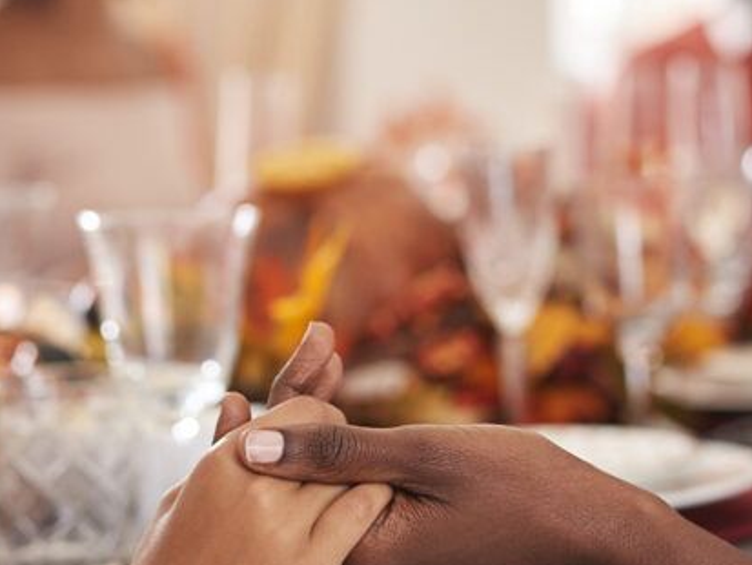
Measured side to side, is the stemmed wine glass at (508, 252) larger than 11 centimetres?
No
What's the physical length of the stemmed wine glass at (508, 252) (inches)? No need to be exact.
~7 inches
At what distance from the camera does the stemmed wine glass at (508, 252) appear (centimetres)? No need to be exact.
~217 centimetres
